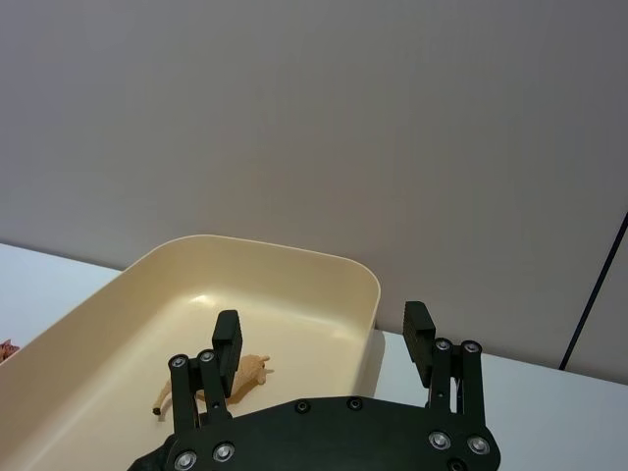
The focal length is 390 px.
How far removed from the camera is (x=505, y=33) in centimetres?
26.3

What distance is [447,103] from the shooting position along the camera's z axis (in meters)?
0.296

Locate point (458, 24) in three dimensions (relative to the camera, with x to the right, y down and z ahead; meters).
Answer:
(0.100, -0.149, 0.269)

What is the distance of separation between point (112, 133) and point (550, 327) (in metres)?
0.484

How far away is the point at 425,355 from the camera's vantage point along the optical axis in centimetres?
15.5

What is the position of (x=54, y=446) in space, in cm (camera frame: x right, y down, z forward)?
(-21.2, 17.1, 30.9)

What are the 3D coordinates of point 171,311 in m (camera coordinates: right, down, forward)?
(-0.163, 0.086, 0.432)

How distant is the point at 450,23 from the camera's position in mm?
270

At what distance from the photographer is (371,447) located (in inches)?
3.97

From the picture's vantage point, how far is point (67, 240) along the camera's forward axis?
0.524 m

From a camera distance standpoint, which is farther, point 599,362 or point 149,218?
point 149,218

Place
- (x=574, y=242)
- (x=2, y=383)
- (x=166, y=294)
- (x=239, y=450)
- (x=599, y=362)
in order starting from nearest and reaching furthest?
(x=239, y=450), (x=2, y=383), (x=574, y=242), (x=599, y=362), (x=166, y=294)

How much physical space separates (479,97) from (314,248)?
20.6 centimetres

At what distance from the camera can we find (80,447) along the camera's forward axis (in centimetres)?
30.9

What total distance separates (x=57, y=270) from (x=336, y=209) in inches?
15.95

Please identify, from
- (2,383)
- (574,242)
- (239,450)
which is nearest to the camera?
(239,450)

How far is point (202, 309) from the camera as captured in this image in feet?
1.444

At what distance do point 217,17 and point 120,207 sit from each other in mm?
258

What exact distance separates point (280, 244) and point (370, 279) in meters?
0.105

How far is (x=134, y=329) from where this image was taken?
395mm

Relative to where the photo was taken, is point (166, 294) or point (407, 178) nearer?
point (407, 178)

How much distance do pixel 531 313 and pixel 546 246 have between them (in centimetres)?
7.3

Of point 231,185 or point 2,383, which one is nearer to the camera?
point 2,383
